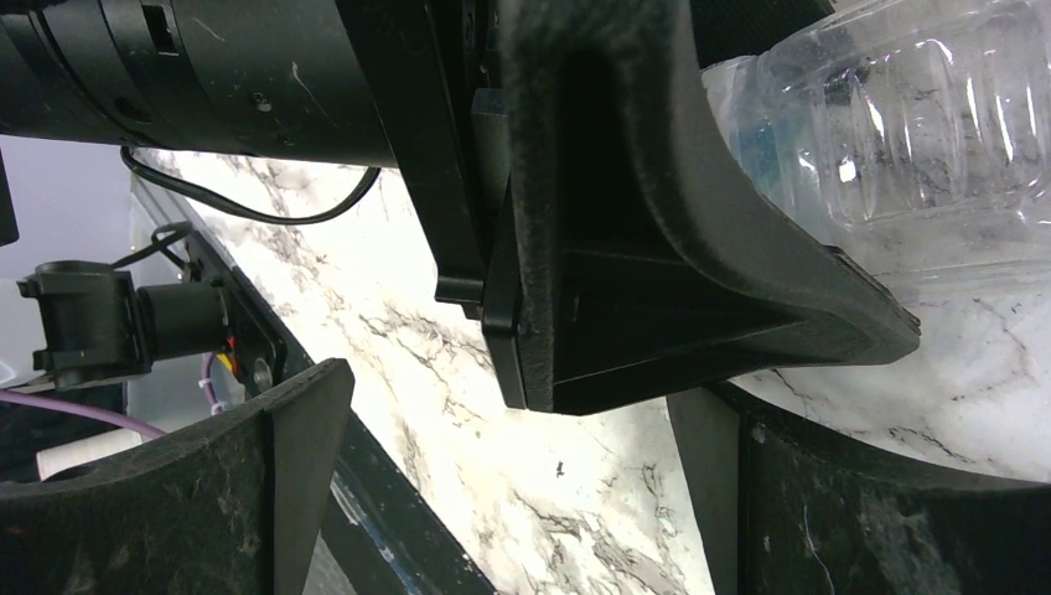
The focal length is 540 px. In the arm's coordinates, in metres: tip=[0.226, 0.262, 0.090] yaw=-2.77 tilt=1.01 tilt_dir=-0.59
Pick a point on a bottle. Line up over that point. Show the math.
Bottle: at (885, 118)
Where the gripper would land: (646, 332)
Error right in the picture ≈ 0.075 m
Error up in the picture ≈ 0.068 m
Picture right, in the arm's axes = (cos(yaw), sin(yaw)) = (cos(-2.77), sin(-2.77)) = (-0.932, -0.363)
Picture up, in the arm's axes = (-sin(yaw), cos(yaw)) = (0.363, -0.932)
Move = error right × picture right + error up × picture up = 0.075 × (-0.932, -0.363) + 0.068 × (0.363, -0.932) = (-0.045, -0.091) m
New position = tip + move = (0.226, 0.262) + (-0.045, -0.091) = (0.181, 0.171) m
Distance to move = √((-0.045)² + (-0.091)²) = 0.102 m
Already lined up (within 0.02 m)? 0.102 ≥ 0.02, so no
